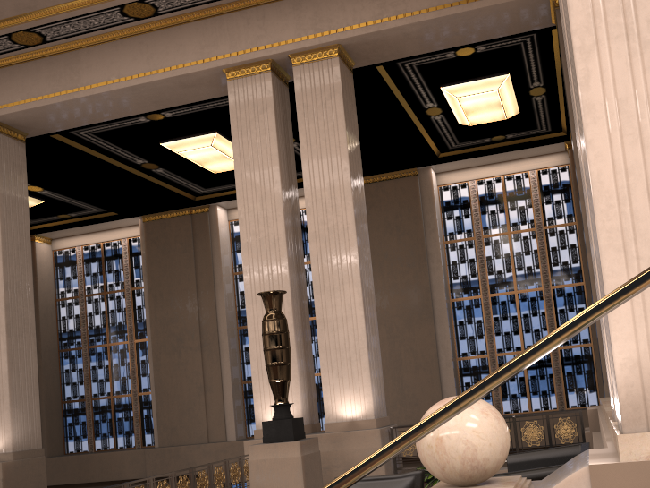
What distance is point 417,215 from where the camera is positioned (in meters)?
17.6

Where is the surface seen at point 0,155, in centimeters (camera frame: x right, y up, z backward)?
(-520, 140, -1317)

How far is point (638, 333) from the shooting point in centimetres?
357

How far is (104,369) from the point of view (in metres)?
20.3

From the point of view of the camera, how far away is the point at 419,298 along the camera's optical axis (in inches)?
681

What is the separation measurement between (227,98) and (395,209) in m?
5.94

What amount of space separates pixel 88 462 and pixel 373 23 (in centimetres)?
1312

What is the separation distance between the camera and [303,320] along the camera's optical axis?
11419mm

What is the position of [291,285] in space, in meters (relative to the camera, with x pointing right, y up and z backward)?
(-0.48, -0.58, -11.15)

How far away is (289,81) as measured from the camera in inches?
494

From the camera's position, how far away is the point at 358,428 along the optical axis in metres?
10.5

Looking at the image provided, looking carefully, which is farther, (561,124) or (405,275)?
(405,275)

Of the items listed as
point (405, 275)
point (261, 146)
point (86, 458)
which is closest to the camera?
point (261, 146)

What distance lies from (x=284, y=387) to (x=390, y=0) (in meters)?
5.49

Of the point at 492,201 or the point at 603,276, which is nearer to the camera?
the point at 603,276

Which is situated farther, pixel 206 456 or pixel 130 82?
pixel 206 456

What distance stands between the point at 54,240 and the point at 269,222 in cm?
1184

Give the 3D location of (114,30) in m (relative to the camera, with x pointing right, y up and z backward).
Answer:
(-3.15, 3.18, -12.43)

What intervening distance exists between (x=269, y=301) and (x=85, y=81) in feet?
17.0

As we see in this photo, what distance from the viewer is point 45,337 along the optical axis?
67.1 ft

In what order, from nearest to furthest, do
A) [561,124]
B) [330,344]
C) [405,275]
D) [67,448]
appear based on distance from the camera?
[330,344] → [561,124] → [405,275] → [67,448]

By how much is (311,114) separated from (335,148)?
24.9 inches

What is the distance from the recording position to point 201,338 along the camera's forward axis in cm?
1889
